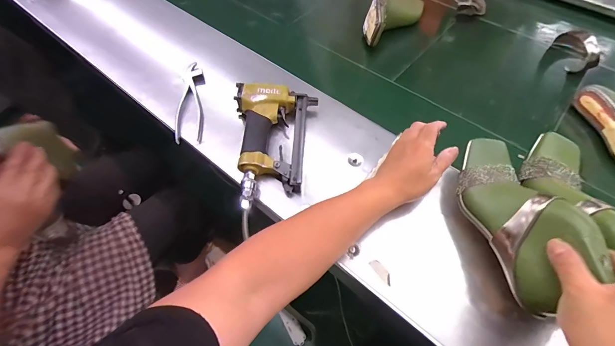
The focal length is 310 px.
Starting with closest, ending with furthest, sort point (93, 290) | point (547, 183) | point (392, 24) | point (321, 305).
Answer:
1. point (547, 183)
2. point (93, 290)
3. point (392, 24)
4. point (321, 305)

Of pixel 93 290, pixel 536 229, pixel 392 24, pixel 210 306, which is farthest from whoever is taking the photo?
pixel 392 24

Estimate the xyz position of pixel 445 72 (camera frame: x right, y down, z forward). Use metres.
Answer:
(0.307, -0.223, 0.677)

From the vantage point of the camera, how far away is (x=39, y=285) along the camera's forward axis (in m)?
0.542

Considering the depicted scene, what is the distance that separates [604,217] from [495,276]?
146mm

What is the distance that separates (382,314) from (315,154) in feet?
1.957

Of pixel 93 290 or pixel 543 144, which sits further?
pixel 93 290

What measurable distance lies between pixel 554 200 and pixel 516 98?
366mm

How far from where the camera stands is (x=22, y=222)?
45.6 centimetres

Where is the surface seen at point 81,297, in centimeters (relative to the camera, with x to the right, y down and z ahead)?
(-40.9, 22.6, 55.2)

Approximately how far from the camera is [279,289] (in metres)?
0.331

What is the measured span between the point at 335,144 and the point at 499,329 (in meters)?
0.354

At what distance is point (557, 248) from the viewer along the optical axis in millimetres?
323

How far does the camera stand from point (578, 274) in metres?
0.296

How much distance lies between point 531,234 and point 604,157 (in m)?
0.372

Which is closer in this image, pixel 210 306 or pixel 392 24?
pixel 210 306

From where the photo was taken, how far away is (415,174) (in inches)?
16.57

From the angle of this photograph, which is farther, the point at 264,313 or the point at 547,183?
the point at 547,183

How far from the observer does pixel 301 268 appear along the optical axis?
349mm

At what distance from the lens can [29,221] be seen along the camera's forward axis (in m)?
0.463

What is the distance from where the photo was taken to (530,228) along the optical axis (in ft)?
1.154

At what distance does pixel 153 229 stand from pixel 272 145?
1.082 feet

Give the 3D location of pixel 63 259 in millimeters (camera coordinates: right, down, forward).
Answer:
(-456, 162, 570)
